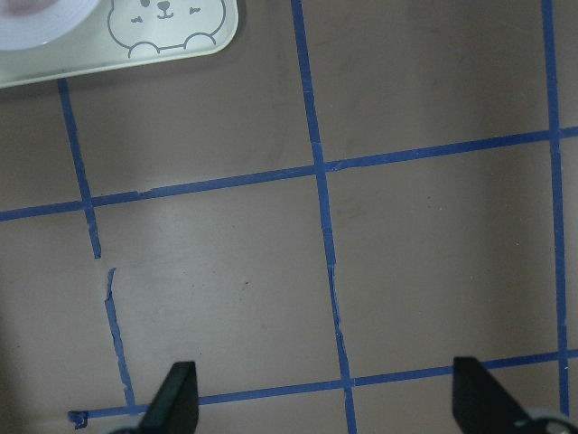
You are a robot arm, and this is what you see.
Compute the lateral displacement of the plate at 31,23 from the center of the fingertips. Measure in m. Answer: Around 0.257m left.
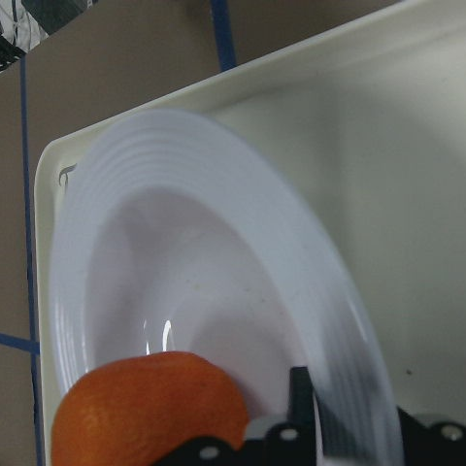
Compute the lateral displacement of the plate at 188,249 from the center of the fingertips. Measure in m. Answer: Around 0.058m left.
